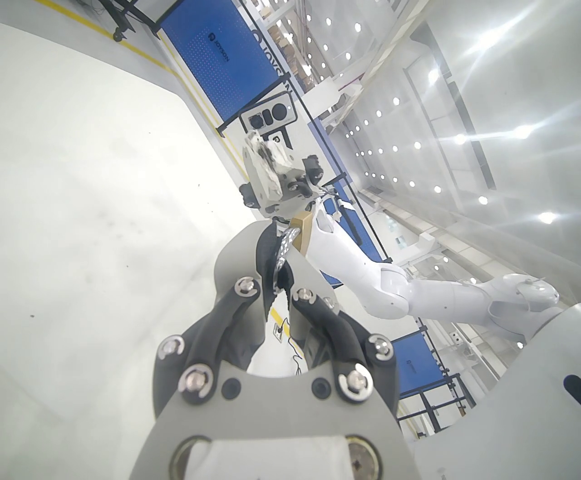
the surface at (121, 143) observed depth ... 32 cm.
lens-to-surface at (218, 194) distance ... 56 cm.
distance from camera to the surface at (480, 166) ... 394 cm.
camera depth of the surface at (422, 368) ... 373 cm.
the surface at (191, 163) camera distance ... 50 cm.
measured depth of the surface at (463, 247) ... 525 cm.
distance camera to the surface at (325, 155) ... 288 cm.
